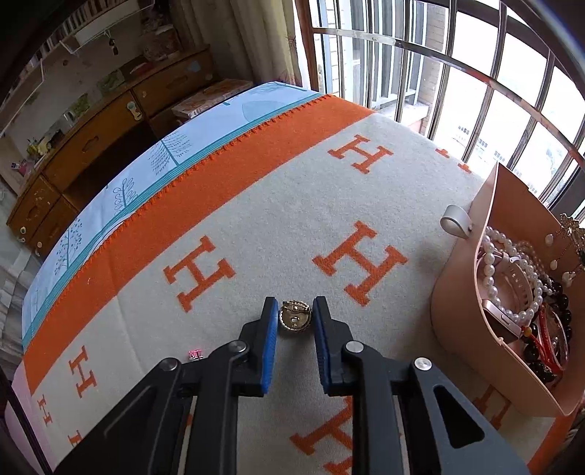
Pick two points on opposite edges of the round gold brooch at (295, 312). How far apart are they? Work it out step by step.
Physical size ≈ 1.9 cm
Edge pixels: (295, 300), (295, 332)
Size in pixels = 332 - 300 = 32 px
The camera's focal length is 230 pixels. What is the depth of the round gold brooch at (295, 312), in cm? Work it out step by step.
Distance from the camera = focal length × physical size / size in pixels = 230 × 1.9 / 32 = 13.7 cm
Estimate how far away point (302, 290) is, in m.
0.14
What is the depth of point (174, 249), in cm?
16.6
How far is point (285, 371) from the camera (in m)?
0.12
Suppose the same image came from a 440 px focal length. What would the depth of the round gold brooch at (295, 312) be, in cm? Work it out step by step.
Distance from the camera = focal length × physical size / size in pixels = 440 × 1.9 / 32 = 26.1 cm
